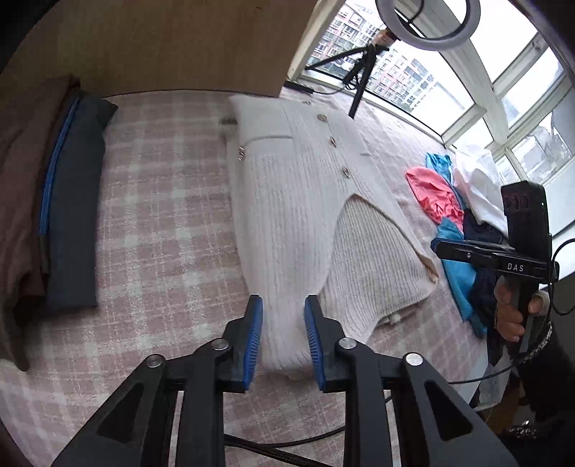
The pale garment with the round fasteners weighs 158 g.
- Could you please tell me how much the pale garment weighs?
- 158 g
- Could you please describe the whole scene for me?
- A pale garment with small round fasteners lies on a surface covered with a finely checked cloth, with black gripper jaws in the foreground. Dark folded fabric is on the left, and a pile of colourful cloth lies on the right near a hand with a black device. Large windows at the upper right look out towards buildings.
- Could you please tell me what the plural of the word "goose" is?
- The plural of "goose" is "geese".
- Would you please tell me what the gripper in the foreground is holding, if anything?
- It doesn't appear to be holding anything; its jaws are open by the lower edge of the pale garment.
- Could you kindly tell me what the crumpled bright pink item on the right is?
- It is a piece of pink cloth.
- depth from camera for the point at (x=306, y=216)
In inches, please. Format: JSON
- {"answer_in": 6.9}
